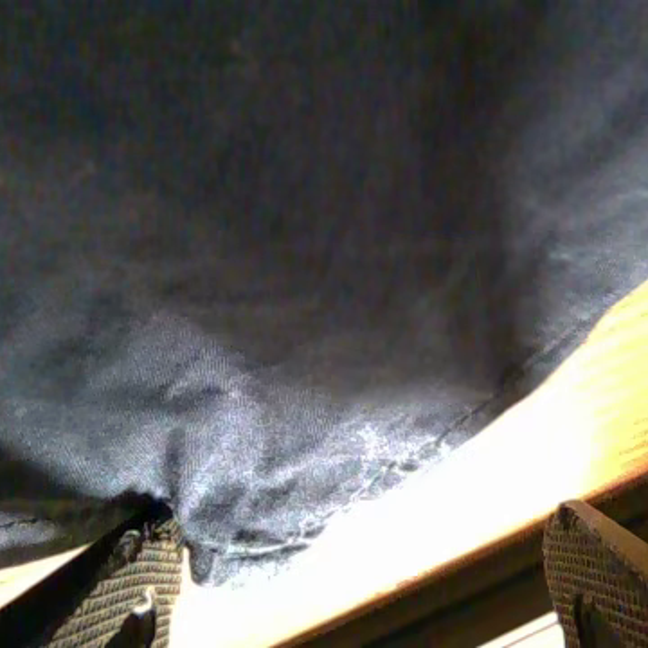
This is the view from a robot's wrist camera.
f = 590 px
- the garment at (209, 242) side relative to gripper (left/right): left
